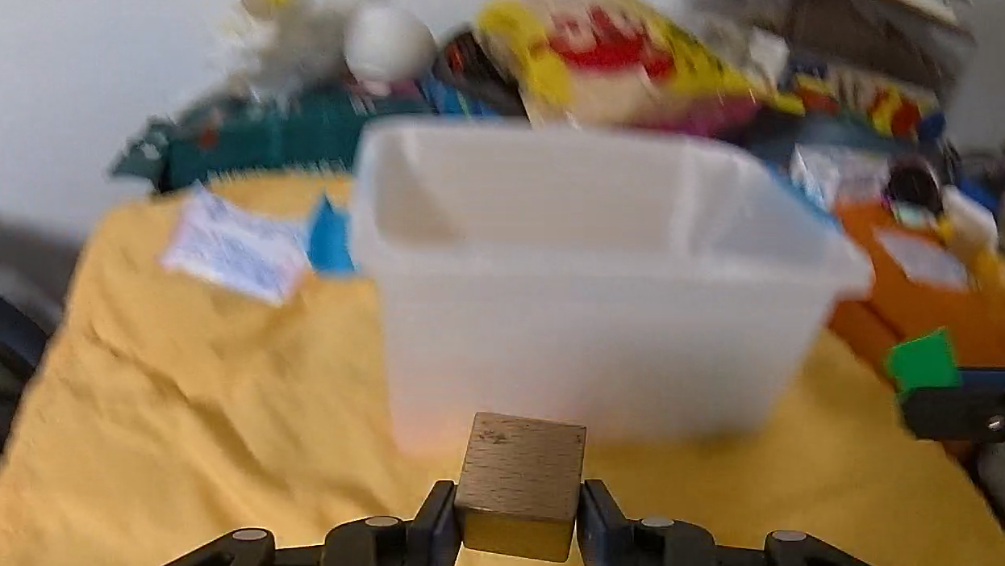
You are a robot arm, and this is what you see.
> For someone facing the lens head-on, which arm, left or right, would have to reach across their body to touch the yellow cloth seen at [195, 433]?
left
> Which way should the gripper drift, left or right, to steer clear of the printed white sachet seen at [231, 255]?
right
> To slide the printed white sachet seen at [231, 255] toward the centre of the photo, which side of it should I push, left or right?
left
